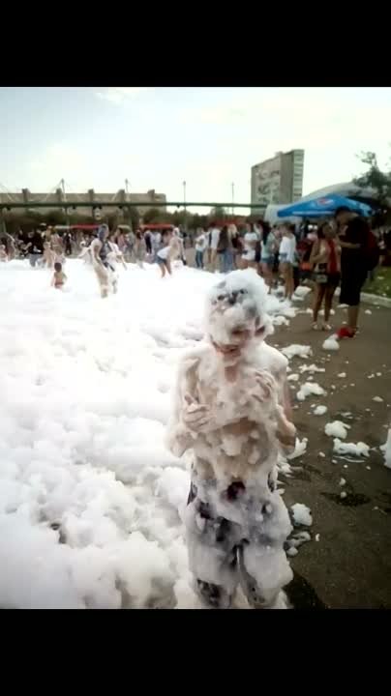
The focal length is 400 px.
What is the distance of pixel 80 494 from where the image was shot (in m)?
2.32

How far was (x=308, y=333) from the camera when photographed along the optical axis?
5.41 metres

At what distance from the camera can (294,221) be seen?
7312mm

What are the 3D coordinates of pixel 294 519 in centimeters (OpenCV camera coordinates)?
(54, 94, 218)

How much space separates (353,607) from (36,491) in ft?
5.63

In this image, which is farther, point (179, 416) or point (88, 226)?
point (88, 226)

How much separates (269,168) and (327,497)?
2347 millimetres

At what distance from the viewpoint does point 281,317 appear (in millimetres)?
6152

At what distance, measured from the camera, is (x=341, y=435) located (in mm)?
2961

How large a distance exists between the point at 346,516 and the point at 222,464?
1.28 metres

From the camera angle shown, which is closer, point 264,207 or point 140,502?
point 140,502

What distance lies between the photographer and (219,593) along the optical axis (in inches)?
55.1

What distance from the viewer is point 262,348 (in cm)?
130

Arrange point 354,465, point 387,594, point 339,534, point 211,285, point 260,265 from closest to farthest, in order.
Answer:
1. point 211,285
2. point 387,594
3. point 339,534
4. point 354,465
5. point 260,265

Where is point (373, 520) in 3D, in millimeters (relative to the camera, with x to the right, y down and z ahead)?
(954, 928, 2143)

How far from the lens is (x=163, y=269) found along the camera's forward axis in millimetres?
8391

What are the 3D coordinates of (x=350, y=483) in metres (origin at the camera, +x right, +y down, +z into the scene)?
(0.95, 0.83, 2.44)

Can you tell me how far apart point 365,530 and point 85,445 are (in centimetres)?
179

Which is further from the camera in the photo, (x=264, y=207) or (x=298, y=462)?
(x=264, y=207)

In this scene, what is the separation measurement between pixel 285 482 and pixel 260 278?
1645mm

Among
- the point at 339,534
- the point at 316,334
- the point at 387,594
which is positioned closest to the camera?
the point at 387,594

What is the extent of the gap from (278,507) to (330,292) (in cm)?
455

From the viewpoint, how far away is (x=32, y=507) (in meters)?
2.18
